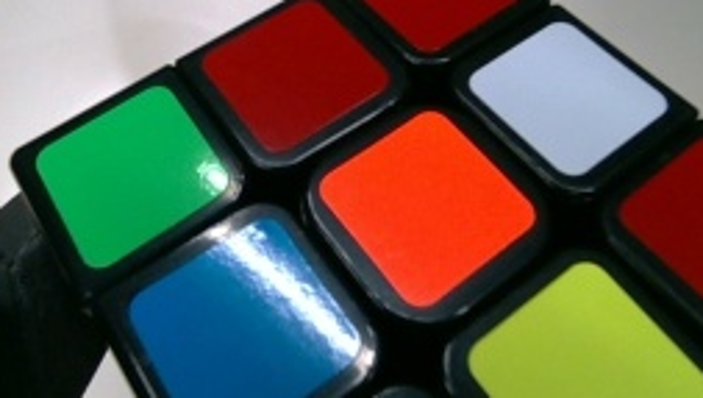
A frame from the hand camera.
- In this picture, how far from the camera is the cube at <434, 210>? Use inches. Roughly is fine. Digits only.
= 3
